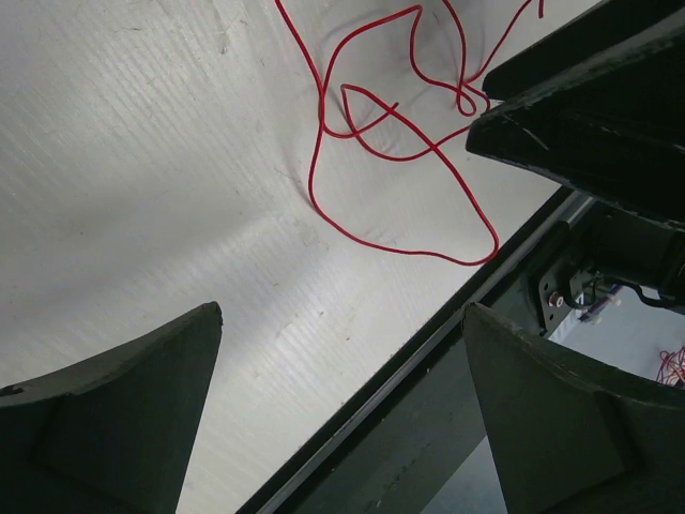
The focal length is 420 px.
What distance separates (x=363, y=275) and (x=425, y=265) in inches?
1.98

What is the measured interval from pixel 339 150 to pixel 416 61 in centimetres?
6.4

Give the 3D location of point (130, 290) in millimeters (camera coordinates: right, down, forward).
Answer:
(-86, 9, 170)

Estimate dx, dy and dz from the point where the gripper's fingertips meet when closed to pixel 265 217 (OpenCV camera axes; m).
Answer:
(-0.033, -0.041, 0.044)

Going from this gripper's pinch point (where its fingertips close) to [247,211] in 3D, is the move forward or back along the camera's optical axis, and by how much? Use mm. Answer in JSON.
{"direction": "forward", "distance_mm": 38}

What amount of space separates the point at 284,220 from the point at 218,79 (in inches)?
2.61

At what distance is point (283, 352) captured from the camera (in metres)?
0.226

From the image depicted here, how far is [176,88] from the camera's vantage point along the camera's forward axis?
155 millimetres

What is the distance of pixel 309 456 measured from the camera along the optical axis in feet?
0.877

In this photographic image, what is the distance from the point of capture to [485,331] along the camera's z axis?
126mm

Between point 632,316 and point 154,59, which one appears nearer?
point 154,59

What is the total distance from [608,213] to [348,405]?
28.8 centimetres

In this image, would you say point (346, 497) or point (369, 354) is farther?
point (346, 497)

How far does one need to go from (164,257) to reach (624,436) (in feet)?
0.535

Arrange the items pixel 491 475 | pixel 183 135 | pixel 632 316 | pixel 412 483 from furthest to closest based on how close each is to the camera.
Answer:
pixel 632 316 > pixel 491 475 > pixel 412 483 > pixel 183 135

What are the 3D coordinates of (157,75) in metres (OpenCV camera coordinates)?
(-0.066, -0.070, 0.150)

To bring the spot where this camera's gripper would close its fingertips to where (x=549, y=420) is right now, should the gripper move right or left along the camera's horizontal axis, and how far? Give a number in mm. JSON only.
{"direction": "right", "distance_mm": 45}

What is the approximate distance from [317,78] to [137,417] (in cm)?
15.4

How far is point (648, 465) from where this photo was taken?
59 millimetres

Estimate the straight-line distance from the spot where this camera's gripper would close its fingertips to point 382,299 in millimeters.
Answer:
111

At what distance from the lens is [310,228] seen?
210 mm

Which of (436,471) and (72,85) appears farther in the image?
(436,471)

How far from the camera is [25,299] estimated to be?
15.0cm

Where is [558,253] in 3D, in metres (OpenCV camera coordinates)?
(0.181, -0.013, 0.346)

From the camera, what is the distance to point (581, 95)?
5.29 inches

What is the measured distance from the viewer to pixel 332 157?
0.667 feet

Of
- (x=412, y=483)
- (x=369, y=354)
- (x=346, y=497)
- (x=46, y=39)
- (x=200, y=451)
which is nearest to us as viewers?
(x=46, y=39)
